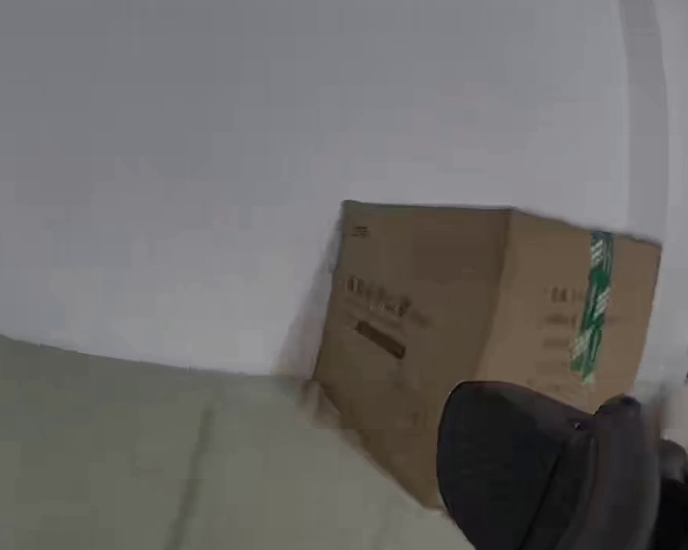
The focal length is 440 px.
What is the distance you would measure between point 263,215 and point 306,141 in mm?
224

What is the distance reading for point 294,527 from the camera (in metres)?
0.575

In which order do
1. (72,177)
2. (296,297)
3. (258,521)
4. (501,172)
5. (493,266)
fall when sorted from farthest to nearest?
(501,172) → (296,297) → (72,177) → (493,266) → (258,521)

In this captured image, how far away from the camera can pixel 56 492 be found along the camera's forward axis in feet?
1.507

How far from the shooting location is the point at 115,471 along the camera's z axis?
557 millimetres

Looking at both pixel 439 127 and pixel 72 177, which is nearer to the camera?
pixel 72 177

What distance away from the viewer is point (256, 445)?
77.3 centimetres

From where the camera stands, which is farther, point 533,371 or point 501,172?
point 501,172

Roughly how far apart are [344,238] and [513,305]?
0.599m

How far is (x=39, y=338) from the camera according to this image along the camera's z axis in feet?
2.994

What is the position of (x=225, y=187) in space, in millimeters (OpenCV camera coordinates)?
(-289, -215, 1039)

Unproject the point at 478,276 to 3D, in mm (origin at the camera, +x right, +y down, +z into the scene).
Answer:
(221, 8, 719)

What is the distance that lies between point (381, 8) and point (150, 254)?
0.949 metres

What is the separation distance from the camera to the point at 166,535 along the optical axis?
18.69 inches

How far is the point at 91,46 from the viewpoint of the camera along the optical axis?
2.735ft

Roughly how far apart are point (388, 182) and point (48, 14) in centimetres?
102.1

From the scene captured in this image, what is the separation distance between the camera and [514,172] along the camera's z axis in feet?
4.584

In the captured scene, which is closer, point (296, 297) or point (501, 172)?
point (296, 297)

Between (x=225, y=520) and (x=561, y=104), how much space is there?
1598mm

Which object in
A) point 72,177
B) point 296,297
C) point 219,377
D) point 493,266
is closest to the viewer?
point 493,266

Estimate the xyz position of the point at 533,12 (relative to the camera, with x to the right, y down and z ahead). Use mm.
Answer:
(764, -867, 1358)

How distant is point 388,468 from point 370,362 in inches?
9.67

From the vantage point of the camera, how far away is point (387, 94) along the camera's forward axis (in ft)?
3.866
